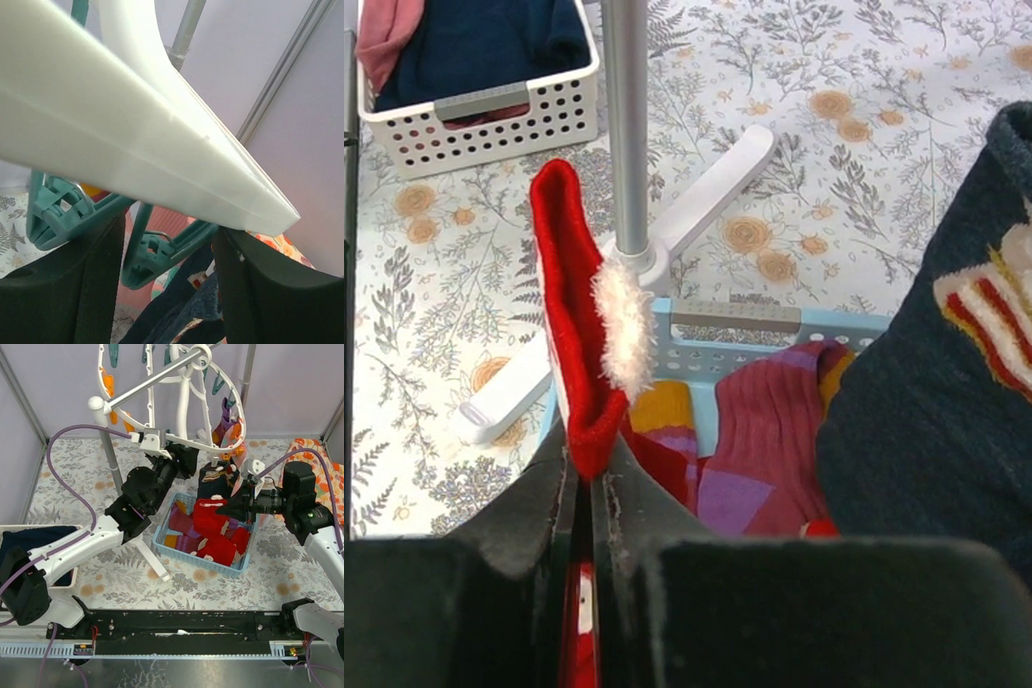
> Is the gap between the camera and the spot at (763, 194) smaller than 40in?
yep
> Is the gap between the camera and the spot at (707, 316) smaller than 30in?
yep
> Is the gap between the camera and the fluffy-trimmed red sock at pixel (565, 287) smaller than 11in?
yep
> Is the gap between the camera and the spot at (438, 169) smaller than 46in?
yep
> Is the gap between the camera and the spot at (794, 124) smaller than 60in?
yep
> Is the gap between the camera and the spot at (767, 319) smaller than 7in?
nope
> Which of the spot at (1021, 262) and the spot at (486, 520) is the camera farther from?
spot at (1021, 262)
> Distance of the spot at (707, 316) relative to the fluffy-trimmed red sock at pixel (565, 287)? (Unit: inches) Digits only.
11.0
